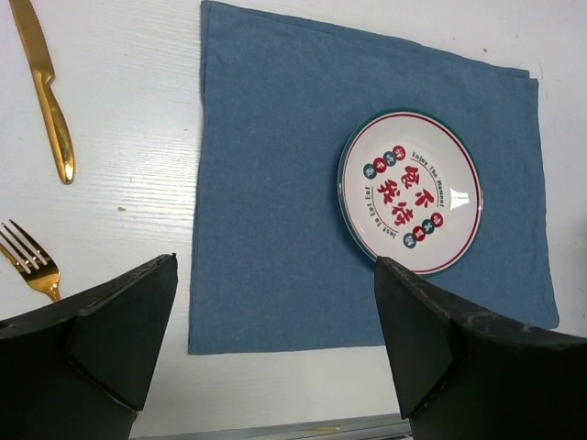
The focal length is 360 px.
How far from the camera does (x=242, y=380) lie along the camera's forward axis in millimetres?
354

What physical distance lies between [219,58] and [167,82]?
6.2 centimetres

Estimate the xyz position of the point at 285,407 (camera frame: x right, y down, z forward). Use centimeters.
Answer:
(-0.1, 18.7, 36.4)

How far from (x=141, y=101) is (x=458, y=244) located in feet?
1.28

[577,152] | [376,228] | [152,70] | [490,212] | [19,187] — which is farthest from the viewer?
[577,152]

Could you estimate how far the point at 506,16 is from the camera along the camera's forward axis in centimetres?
53.3

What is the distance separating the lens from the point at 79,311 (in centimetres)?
8.7

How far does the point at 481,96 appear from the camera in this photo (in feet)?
1.61

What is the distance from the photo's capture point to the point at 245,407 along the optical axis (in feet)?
1.15

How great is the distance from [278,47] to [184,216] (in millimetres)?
219

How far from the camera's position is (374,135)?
1.381 ft

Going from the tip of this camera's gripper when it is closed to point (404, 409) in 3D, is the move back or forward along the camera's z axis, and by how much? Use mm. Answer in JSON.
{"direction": "back", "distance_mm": 38}

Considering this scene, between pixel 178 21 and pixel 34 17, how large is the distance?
13.1cm

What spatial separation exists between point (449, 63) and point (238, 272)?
39.5 centimetres

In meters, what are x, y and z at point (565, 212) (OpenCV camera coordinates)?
(0.408, -0.017, 0.520)

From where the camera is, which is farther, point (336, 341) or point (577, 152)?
point (577, 152)

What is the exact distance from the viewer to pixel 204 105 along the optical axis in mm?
371

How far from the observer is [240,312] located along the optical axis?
35.9 centimetres

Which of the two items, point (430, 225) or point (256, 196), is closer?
point (256, 196)

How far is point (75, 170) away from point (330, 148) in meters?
0.26

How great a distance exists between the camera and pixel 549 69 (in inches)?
21.60

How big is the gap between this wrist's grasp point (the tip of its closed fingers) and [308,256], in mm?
241

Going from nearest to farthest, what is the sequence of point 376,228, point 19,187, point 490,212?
point 19,187 → point 376,228 → point 490,212

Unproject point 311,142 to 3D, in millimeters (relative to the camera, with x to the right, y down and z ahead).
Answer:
(28, -91, 404)

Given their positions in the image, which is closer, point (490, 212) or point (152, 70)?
point (152, 70)

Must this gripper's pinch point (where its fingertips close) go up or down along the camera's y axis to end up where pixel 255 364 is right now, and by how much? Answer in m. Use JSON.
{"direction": "down", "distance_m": 0.124}

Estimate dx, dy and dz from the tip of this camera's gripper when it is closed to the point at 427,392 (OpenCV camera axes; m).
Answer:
(0.042, 0.027, -0.058)
